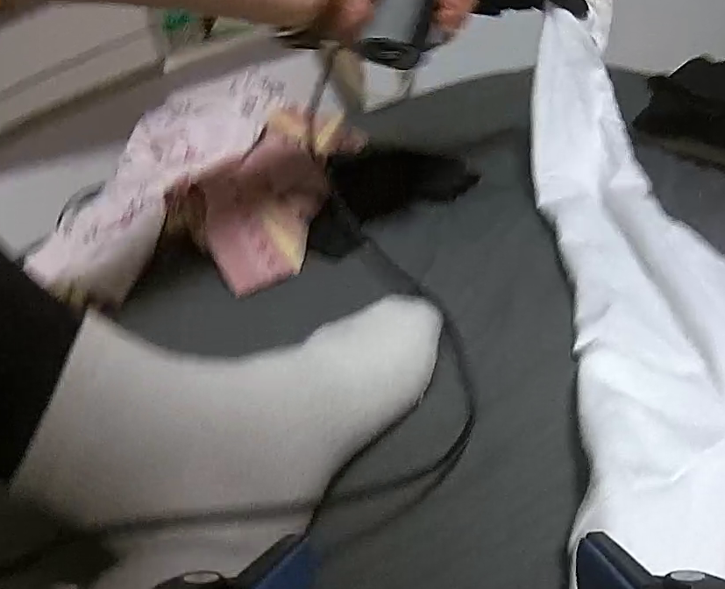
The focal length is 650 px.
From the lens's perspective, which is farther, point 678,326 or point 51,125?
point 51,125

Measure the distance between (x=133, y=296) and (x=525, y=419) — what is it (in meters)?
0.362

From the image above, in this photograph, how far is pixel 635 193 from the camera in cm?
42.2

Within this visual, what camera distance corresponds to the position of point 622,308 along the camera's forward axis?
1.040ft

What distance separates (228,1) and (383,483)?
271 mm

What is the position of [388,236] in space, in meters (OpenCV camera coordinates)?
(0.019, -0.043, 0.476)

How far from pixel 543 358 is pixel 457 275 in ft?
0.345

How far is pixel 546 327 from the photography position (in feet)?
1.082

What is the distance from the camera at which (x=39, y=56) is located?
710 millimetres

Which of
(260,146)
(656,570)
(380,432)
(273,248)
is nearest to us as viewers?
(656,570)

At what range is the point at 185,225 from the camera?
52.8 centimetres

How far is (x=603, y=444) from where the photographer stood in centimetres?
23.7

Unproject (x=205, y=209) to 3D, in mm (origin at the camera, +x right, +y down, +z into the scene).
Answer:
(-126, -69, 508)

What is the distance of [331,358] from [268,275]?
0.574 feet

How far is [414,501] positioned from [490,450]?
4.1 cm

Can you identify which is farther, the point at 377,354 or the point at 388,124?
the point at 388,124

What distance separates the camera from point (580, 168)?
1.504ft

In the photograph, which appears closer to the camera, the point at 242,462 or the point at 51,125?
the point at 242,462

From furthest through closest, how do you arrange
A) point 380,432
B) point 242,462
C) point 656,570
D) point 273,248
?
point 273,248 → point 380,432 → point 242,462 → point 656,570

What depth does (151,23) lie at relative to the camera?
745mm

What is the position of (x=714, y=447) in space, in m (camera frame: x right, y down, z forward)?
(0.138, 0.057, 0.222)

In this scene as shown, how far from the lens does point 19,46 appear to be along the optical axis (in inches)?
27.44

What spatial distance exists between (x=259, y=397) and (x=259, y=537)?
0.056m
